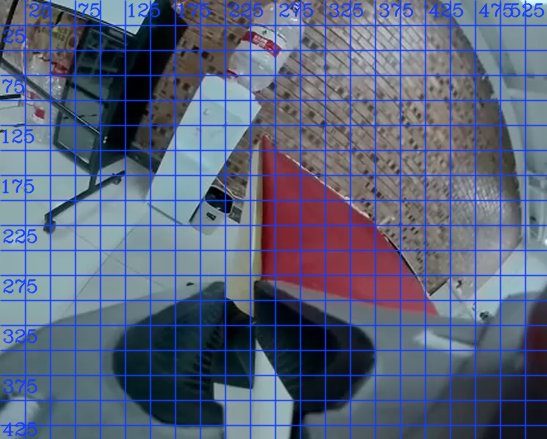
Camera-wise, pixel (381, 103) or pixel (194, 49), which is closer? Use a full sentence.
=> The nearer to the camera, of pixel (381, 103) and pixel (194, 49), is pixel (194, 49).
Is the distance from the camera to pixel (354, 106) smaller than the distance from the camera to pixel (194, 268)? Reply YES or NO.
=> NO
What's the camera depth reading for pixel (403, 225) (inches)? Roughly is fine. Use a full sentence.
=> The depth of pixel (403, 225) is 71 inches.
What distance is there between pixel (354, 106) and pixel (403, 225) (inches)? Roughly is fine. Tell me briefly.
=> Straight-line distance, pixel (354, 106) to pixel (403, 225): 49 inches.
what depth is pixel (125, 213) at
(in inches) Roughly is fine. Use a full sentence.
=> The range from the camera to pixel (125, 213) is 35 inches.
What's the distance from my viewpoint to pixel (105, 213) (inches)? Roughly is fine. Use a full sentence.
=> Pixel (105, 213) lies at roughly 31 inches from the camera.
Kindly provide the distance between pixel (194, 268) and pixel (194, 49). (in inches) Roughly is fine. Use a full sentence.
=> The 3D distance between pixel (194, 268) and pixel (194, 49) comes to 53 inches.
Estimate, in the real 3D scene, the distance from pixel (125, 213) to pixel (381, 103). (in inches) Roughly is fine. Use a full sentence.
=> As the crow flies, pixel (125, 213) to pixel (381, 103) is 71 inches.
